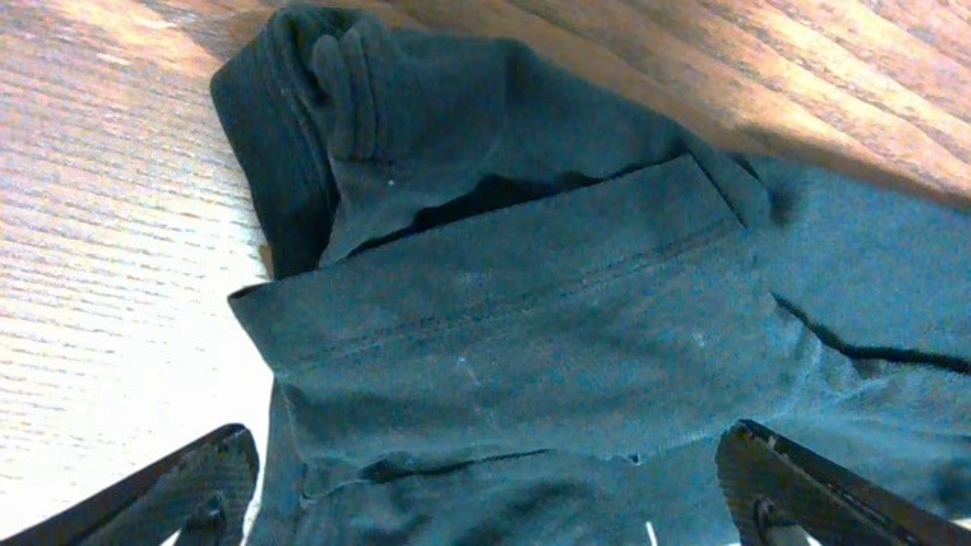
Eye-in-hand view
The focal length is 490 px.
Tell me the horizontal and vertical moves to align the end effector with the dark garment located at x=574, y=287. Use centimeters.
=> Needs 2.4 cm to the right and 0.9 cm up to point at the dark garment located at x=574, y=287.
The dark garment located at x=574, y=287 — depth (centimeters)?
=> Estimated at 13.6 cm.
